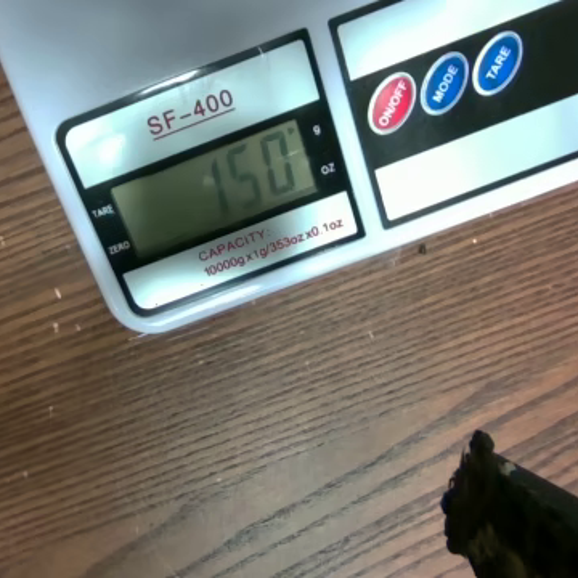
> Along the line the hand is pointing, how far ahead of the fingertips does the display lie?
6 cm
> Aligning with the display. Lateral correction? Vertical correction?
1 cm left, then 3 cm up
> For a student exercise: find the displacement, in the gripper frame, from the fingertips to the scale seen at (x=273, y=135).
2 cm right, then 5 cm up, then 7 cm forward
